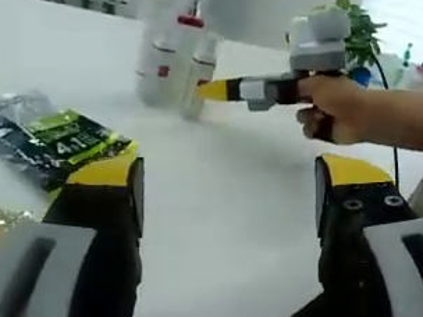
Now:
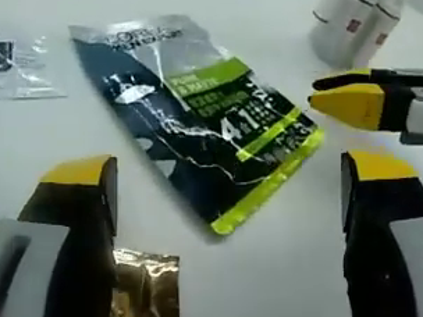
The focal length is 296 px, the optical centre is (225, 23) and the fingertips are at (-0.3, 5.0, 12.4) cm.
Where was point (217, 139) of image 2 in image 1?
[55, 154]
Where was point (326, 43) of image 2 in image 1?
[148, 91]
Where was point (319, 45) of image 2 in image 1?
[144, 94]
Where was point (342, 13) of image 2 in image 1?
[153, 64]
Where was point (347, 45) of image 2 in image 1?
[162, 88]
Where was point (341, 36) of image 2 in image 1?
[157, 83]
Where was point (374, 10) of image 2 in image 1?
[179, 54]
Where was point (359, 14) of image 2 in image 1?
[166, 61]
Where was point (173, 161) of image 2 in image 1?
[26, 165]
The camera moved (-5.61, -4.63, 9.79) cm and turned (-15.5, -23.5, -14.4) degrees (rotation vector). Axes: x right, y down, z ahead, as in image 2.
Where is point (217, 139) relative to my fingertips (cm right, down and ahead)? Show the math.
Match in image 1: (55, 154)
Lens distortion: too large to triangulate
Depth ≈ 15.5 cm
Right of the camera ≈ -0.4 cm
Down from the camera ≈ 6.5 cm
From the fingertips = (right, down, depth) − fingertips = (-0.4, 6.5, 15.5) − (-0.3, 5.0, 12.4) = (-0.1, 1.5, 3.1) cm
Between the fingers? no
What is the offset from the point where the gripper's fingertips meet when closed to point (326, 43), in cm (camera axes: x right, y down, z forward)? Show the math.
Match in image 1: (148, 91)
Lens distortion: too large to triangulate
Depth ≈ 30.8 cm
Right of the camera ≈ 11.0 cm
Down from the camera ≈ 2.2 cm
From the fingertips = (right, down, depth) − fingertips = (11.0, 2.2, 30.8) − (-0.3, 5.0, 12.4) = (11.3, -2.8, 18.4) cm
Between the fingers? no
